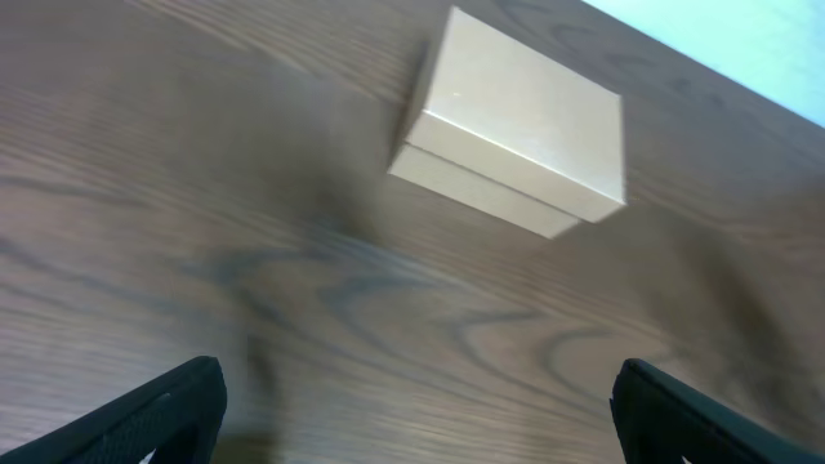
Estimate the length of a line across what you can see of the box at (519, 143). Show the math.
Real span: about 15.6 cm
Edges: (490, 213), (553, 62)
Span in pixels = sqrt((553 - 490)^2 + (213 - 62)^2) = 164 px
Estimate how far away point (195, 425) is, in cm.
8.5
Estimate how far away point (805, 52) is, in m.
0.70
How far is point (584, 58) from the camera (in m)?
0.60
